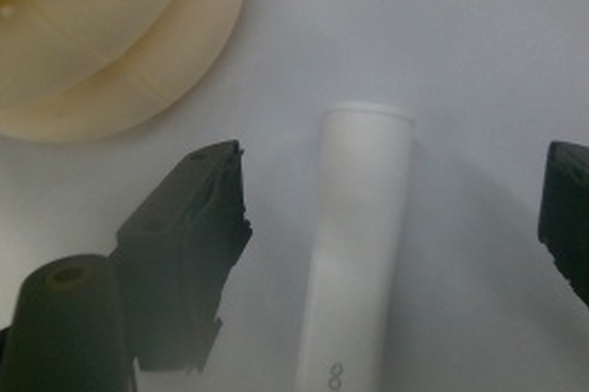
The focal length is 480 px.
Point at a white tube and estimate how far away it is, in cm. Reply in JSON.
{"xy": [357, 242], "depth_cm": 11.3}
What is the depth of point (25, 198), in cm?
14.8
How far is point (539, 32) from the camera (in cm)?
13.9
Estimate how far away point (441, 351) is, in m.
0.13
